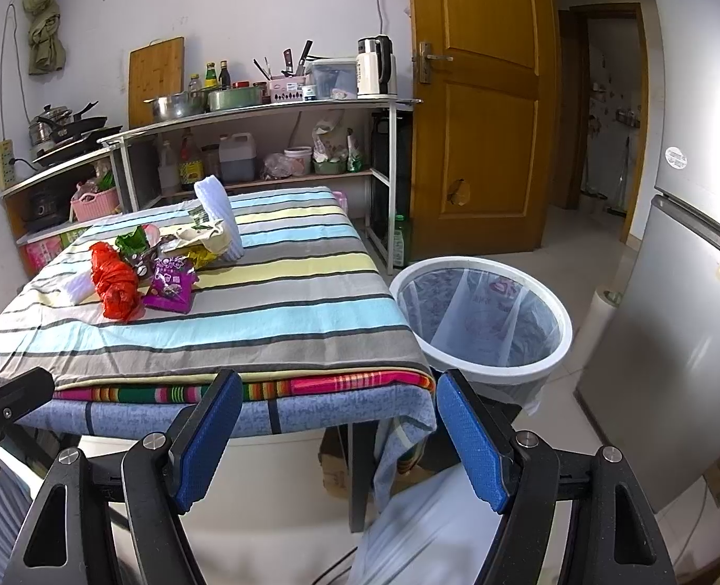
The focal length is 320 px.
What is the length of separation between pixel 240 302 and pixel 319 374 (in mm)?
135

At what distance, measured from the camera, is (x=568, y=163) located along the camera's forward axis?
2.30 meters

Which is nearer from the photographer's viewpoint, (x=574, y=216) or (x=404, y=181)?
(x=404, y=181)

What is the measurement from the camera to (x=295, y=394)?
218mm

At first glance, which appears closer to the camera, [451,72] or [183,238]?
[183,238]

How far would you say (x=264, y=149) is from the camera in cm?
137.4

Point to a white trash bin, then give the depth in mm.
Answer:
(484, 319), 499 mm

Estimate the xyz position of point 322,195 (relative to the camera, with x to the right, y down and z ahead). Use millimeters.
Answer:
(-75, -198, 635)

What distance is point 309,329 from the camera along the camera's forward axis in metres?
0.28

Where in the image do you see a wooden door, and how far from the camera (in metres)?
[480, 92], 1.127 metres

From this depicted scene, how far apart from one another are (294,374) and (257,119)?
1443 mm

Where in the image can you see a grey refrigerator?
(675,333)

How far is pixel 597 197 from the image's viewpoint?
248.9 centimetres

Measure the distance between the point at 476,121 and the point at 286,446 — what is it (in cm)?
139.6

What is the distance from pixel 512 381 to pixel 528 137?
1460mm

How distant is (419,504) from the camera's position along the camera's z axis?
9.04 inches

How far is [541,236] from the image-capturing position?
1.61 metres

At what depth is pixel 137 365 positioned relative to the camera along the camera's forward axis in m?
0.22

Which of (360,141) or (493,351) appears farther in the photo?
(360,141)

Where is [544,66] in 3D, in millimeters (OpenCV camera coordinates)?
(921, -1083, 1087)
